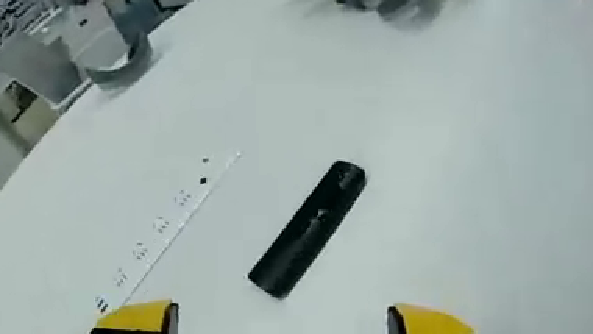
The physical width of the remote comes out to 1.6 inches.
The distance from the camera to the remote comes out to 12.0 inches.
